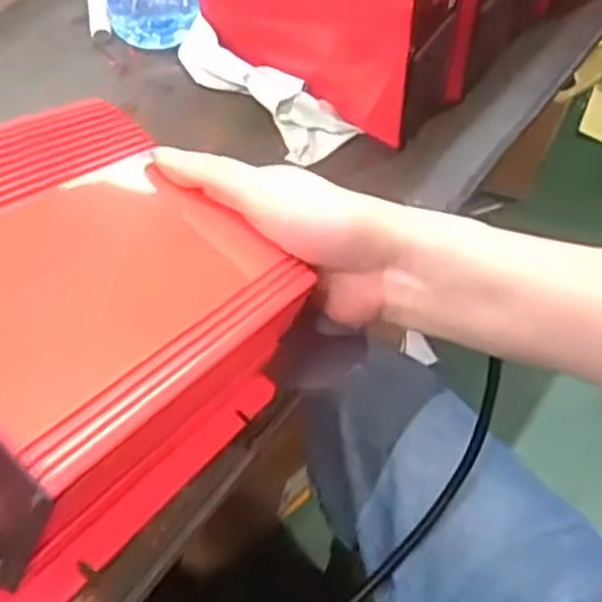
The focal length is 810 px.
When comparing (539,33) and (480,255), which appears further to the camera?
(539,33)

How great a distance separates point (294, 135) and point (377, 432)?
0.972 ft

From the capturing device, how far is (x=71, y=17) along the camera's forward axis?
583mm

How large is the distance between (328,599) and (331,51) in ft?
2.52

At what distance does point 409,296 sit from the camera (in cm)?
37.7

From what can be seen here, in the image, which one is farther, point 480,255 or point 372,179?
point 372,179

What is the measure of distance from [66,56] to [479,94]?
0.30m

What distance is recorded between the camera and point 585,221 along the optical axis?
4.910 feet

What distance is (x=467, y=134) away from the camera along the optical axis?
0.56 m

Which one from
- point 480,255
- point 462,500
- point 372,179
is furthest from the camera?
point 462,500

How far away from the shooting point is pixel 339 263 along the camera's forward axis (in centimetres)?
36.6

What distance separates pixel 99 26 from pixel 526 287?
14.56 inches

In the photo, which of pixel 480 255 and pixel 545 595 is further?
pixel 545 595

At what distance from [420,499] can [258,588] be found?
0.54 m

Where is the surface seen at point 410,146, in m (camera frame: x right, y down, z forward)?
(0.073, -0.103, 0.542)

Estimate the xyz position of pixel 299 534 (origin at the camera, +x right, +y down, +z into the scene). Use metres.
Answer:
(-0.004, 0.296, 1.095)

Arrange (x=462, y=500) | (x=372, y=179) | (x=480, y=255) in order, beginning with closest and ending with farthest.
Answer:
(x=480, y=255) < (x=372, y=179) < (x=462, y=500)

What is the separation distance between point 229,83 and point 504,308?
0.873ft

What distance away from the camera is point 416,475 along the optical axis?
615 mm

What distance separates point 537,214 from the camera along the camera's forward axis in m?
1.48

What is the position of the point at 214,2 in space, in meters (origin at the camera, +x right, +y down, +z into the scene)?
(-0.058, -0.202, 0.531)

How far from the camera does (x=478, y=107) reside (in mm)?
573

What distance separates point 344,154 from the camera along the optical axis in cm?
52.7
